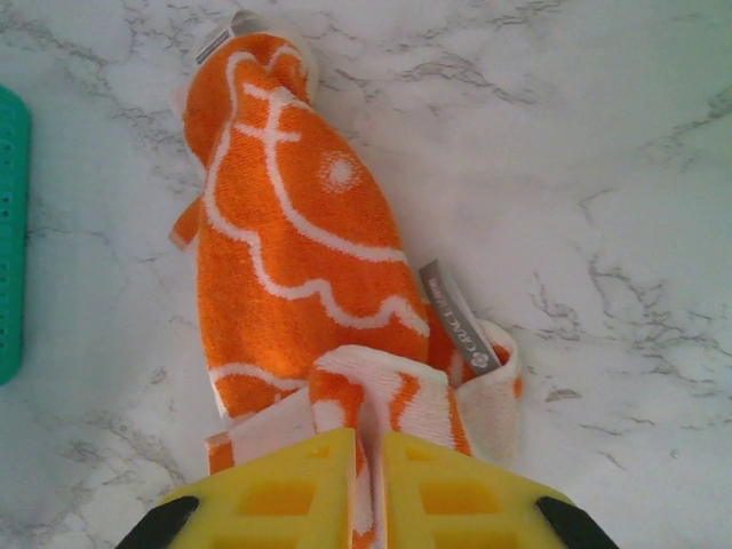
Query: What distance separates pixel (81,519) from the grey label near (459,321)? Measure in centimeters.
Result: 28.1 cm
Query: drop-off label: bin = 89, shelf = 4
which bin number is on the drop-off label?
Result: bin 89
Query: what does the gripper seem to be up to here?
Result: it looks like it's picking up or handling a small towel on a marbled surface.
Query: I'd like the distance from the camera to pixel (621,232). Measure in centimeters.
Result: 19.4 cm
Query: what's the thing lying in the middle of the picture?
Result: it's a crumpled cloth, like a small towel, with a pattern on it.
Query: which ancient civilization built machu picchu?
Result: the inca
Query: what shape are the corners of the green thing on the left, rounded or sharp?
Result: rounded
